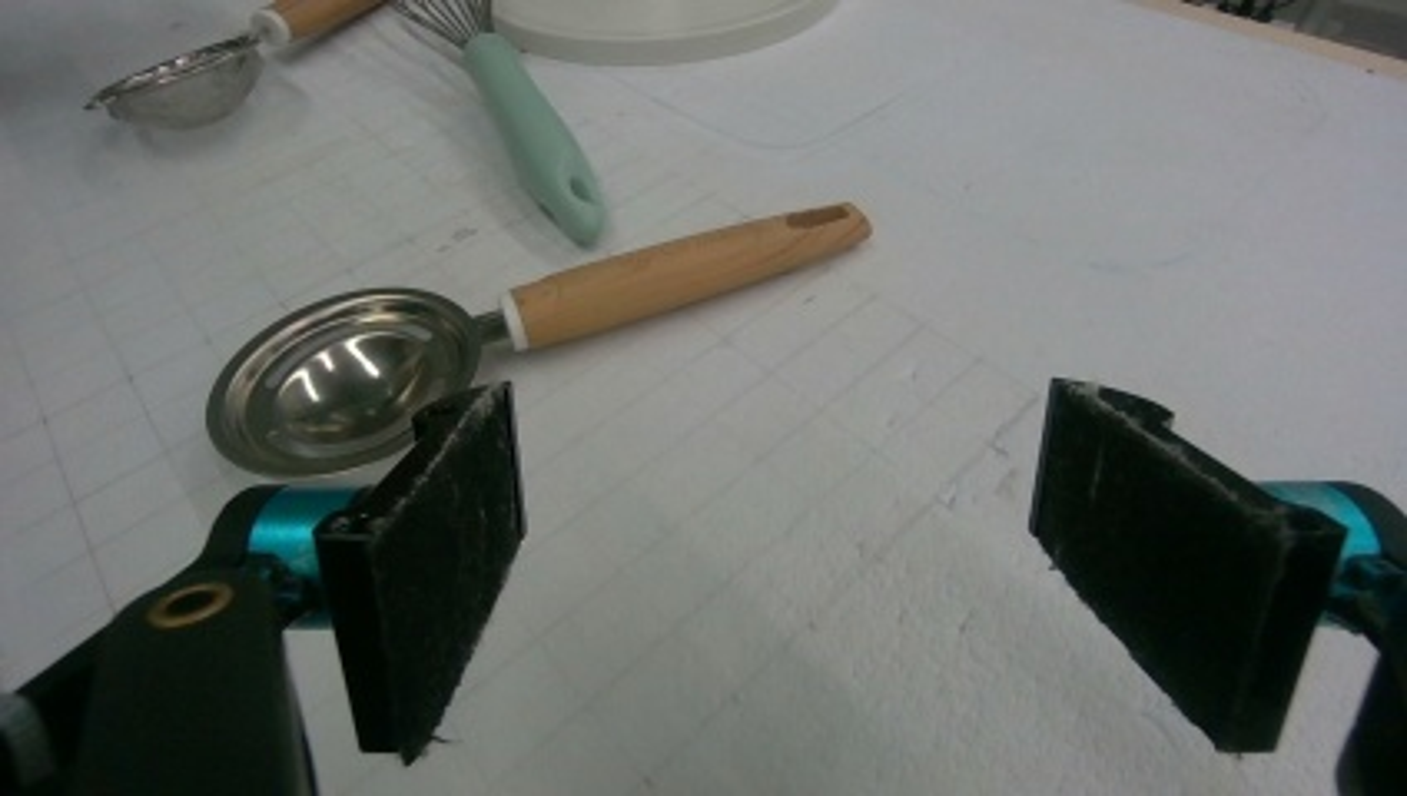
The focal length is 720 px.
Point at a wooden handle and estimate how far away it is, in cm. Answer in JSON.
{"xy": [589, 300], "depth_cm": 20.9}
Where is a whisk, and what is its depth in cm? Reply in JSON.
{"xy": [555, 174], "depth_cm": 24.8}
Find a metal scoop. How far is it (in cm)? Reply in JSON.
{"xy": [330, 379], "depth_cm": 20.7}
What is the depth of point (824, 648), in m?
0.159
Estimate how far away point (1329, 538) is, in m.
0.060
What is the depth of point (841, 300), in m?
0.230
